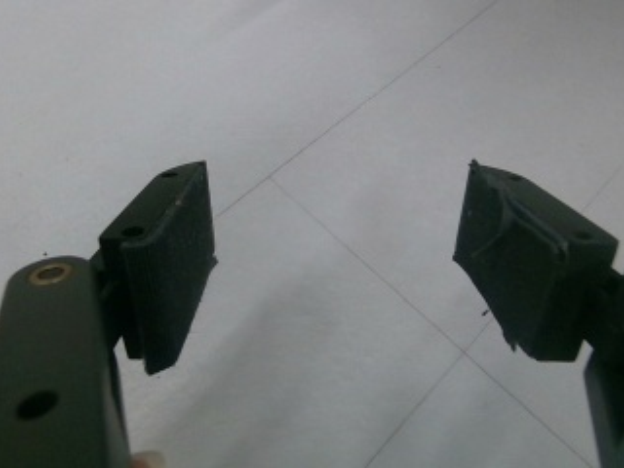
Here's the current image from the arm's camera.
point [285, 387] camera range:
12.8 centimeters
depth of point [342, 418]:
12.4 centimeters
point [467, 117] distance to camera:
17.5 centimeters
depth to point [556, 254]:
6.8 centimeters
point [615, 379] depth value:
6.1 centimeters
point [197, 32] depth:
20.4 centimeters
point [560, 67] range from camera:
18.5 centimeters
